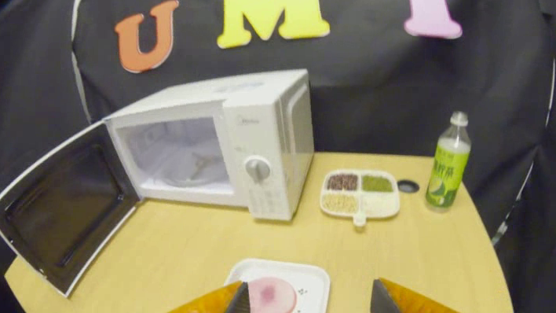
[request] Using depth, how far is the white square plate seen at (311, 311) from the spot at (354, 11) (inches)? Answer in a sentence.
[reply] The distance is about 31.2 inches.
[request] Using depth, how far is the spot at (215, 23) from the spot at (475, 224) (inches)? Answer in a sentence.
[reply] The distance is about 37.6 inches.
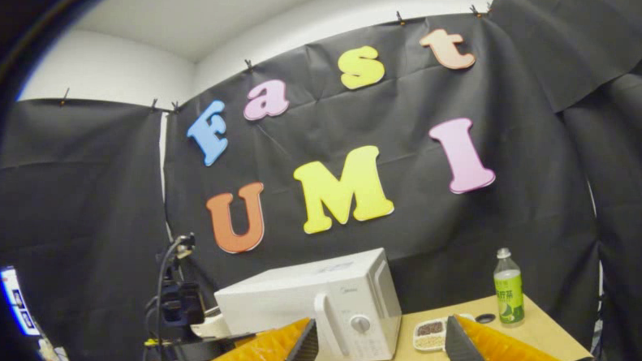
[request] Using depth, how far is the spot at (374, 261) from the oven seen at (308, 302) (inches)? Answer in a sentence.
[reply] The distance is about 7.8 inches.
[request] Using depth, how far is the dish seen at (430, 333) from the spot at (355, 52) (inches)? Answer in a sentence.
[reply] The distance is about 50.6 inches.
